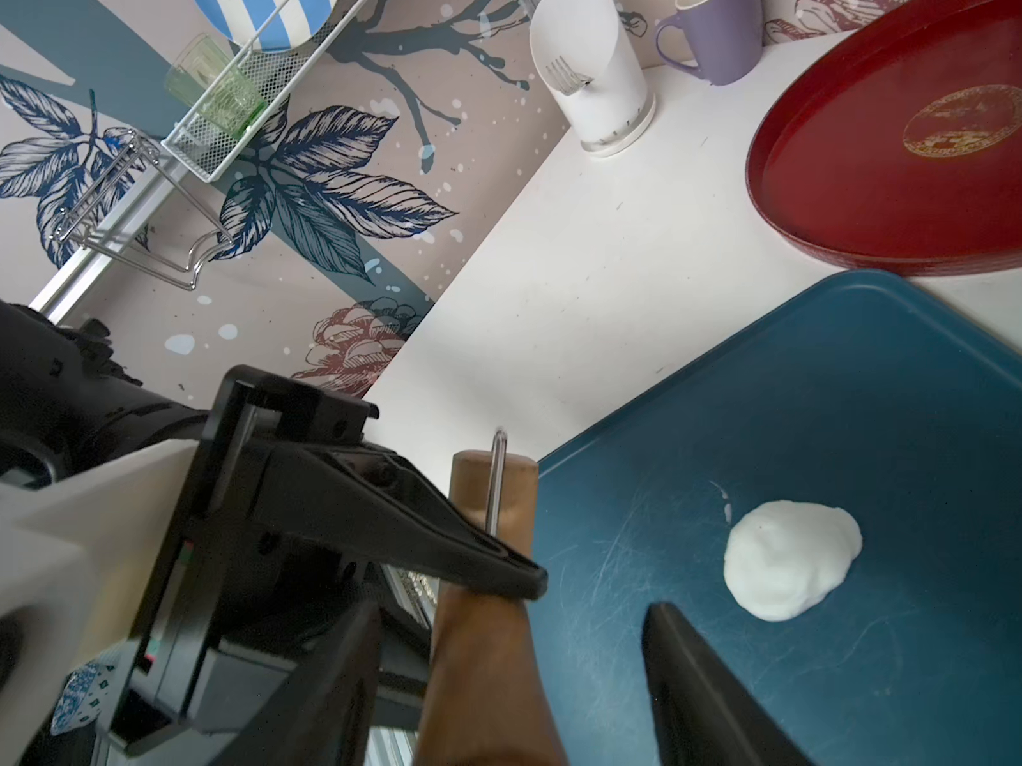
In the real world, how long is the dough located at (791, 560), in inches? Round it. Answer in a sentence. In the real world, the longest dimension of the dough located at (791, 560) is about 3 in.
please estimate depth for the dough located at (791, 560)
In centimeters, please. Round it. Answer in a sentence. In camera coordinates, the dough located at (791, 560) has a depth of 26 cm.
